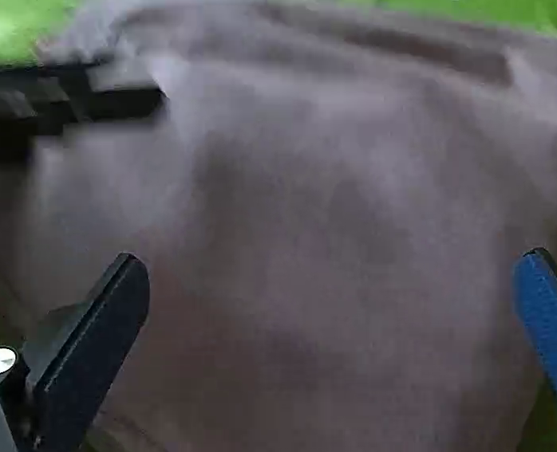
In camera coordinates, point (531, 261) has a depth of 4.0 inches.
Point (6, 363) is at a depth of 2.9 inches.
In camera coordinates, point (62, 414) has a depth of 3.0 inches.
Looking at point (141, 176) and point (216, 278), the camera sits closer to point (216, 278).
